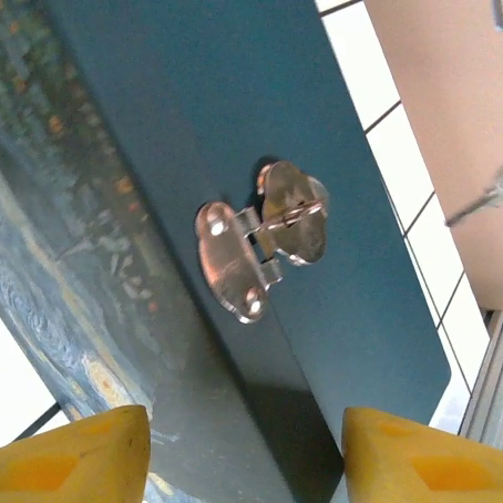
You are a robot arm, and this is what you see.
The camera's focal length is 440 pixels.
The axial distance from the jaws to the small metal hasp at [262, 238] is 0.4 inches.
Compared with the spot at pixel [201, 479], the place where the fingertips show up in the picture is higher.
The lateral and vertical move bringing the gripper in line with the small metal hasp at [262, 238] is 0.1 inches to the right and 1.6 inches up.
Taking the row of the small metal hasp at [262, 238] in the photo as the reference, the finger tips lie below it.
